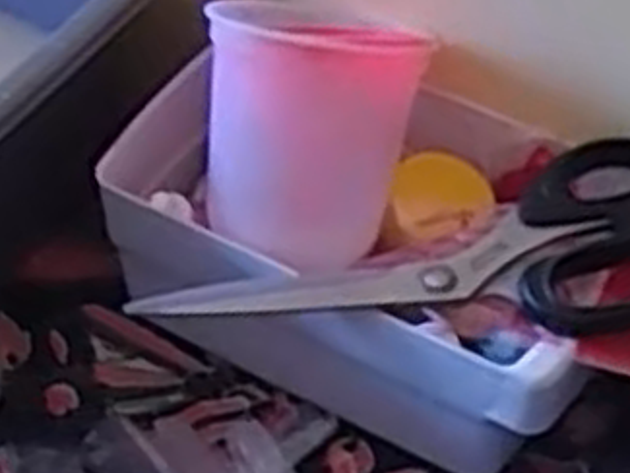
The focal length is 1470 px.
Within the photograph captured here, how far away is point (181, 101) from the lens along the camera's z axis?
23.79 inches

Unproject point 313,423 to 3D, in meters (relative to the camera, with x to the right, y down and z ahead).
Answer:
(-0.001, 0.074, 0.575)

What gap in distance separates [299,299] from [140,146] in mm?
111

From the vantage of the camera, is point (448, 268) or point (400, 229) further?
point (400, 229)

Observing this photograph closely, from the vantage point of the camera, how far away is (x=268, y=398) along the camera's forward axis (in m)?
0.601

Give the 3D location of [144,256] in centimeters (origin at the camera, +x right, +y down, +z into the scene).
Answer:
(-6.7, 0.8, 57.4)

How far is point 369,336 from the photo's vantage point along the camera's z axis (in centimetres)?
52.6

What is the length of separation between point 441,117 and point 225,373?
0.454ft

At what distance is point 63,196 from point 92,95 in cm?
4.8

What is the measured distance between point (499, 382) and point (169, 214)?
0.143 metres

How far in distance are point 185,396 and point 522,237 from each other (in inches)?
6.33

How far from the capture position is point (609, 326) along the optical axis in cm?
51.3

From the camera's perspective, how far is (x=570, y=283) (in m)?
0.533

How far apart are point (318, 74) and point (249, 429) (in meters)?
0.147

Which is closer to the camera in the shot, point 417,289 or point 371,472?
point 417,289

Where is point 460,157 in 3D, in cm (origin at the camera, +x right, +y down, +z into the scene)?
(5.9, -3.1, 59.6)

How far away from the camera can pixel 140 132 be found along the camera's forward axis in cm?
58.8

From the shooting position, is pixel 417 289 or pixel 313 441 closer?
pixel 417 289

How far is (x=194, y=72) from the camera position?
1.971 feet

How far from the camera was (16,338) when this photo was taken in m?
0.620

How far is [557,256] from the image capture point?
52.7cm
